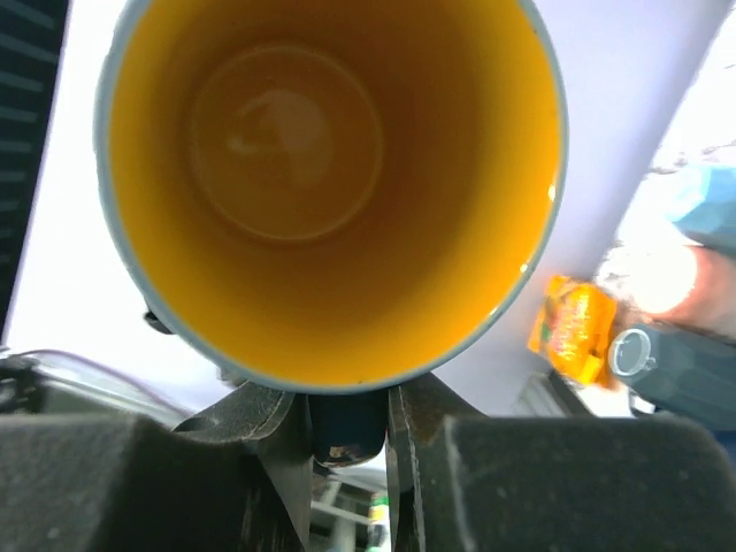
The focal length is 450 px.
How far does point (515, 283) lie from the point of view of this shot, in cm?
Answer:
9.3 cm
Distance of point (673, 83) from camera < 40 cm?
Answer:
no
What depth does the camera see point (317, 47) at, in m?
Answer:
0.140 m
